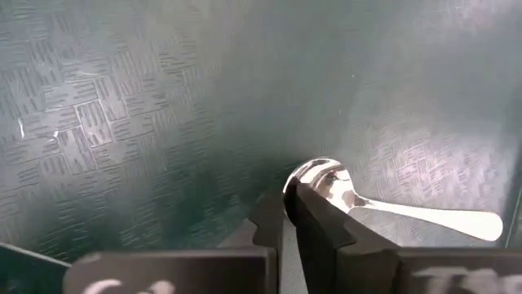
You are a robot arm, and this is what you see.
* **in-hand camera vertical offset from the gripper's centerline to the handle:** down 5.4 centimeters
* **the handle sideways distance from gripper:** right 13.8 centimeters
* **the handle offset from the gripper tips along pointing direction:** 5.6 centimeters
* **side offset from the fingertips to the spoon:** right 1.8 centimeters
